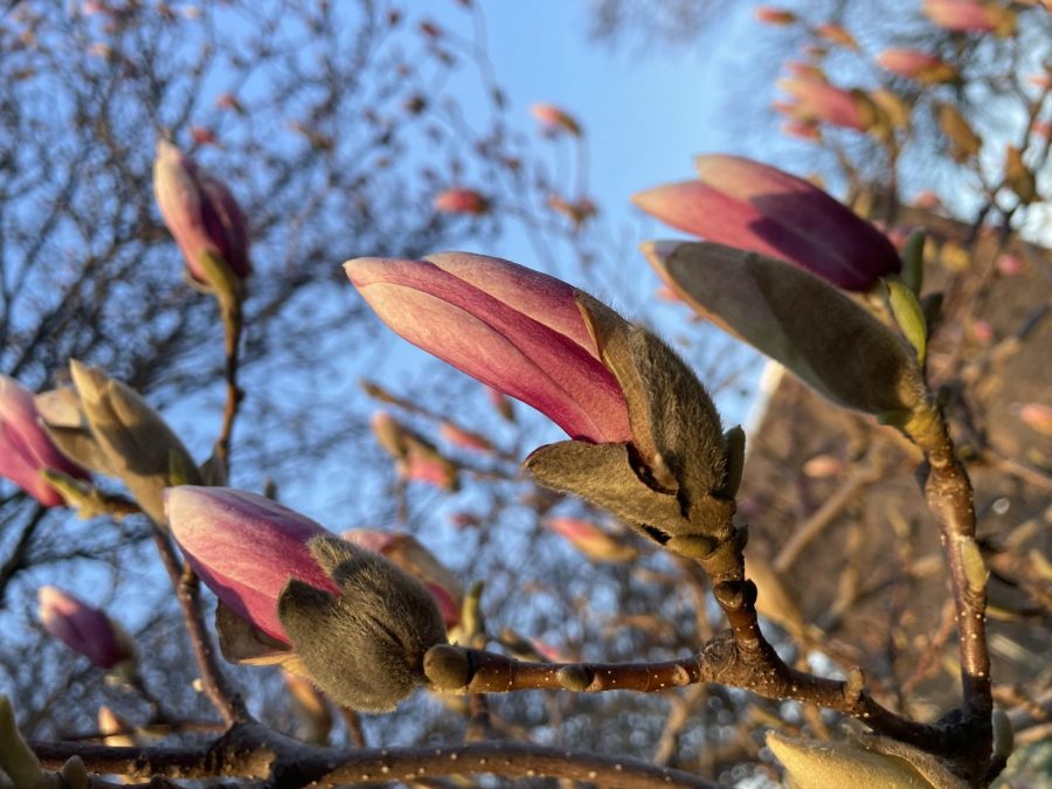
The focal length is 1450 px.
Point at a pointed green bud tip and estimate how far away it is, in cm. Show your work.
Pixel: (908, 317)
Opposite edges: (892, 279), (924, 362)
Size in the image = √((924 - 892)² + (362 - 279)²) = 89 px
True size ≈ 1.6 cm
Distance = focal length × true size / size in the image = 1450 × 1.6 / 89 = 26.1 cm
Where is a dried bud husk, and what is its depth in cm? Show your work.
Pixel: (795, 324)
Opposite edges: (650, 242), (921, 396)
Size in the image = √((921 - 650)² + (396 - 242)²) = 312 px
True size ≈ 5.1 cm
Distance = focal length × true size / size in the image = 1450 × 5.1 / 312 = 23.7 cm
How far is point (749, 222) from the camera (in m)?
0.28
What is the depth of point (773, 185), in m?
0.29
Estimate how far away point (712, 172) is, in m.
0.29
